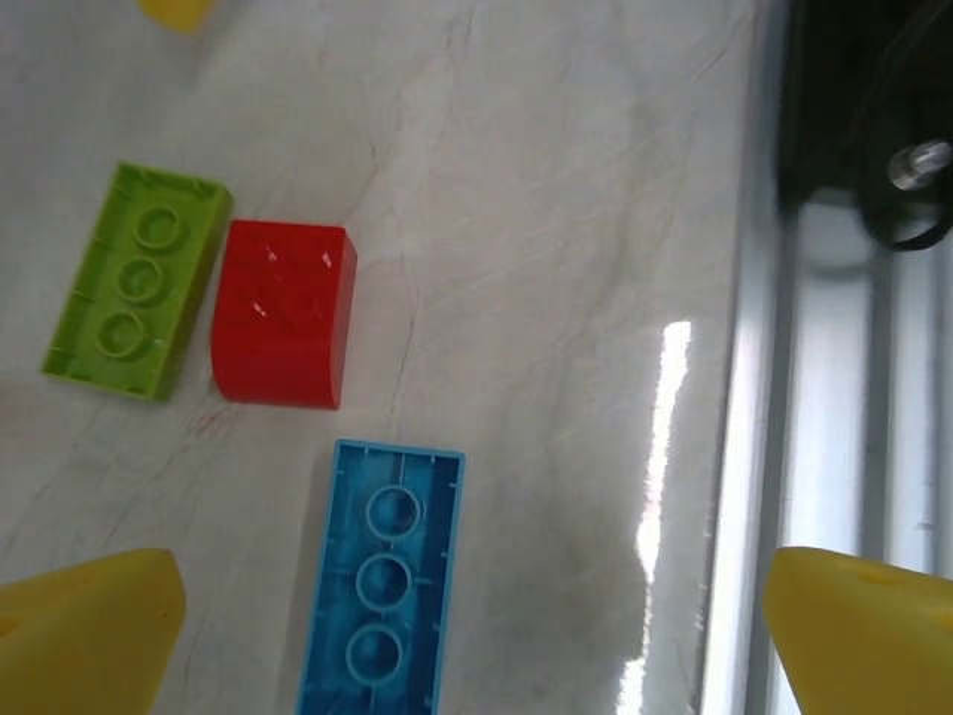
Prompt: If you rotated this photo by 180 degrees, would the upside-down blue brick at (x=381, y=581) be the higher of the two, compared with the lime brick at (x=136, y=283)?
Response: Yes

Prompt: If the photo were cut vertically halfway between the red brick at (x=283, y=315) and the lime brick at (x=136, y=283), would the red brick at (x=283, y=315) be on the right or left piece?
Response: Right

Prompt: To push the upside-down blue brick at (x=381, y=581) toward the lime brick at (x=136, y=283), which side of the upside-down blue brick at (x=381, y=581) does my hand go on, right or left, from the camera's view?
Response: Right

